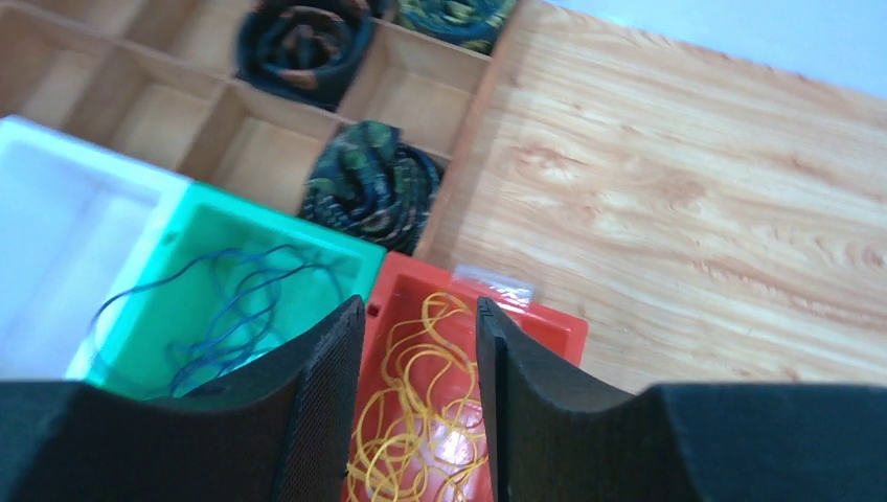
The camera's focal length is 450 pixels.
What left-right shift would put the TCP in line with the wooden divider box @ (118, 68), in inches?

9 in to the left

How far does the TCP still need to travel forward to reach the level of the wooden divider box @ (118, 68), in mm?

around 226 mm

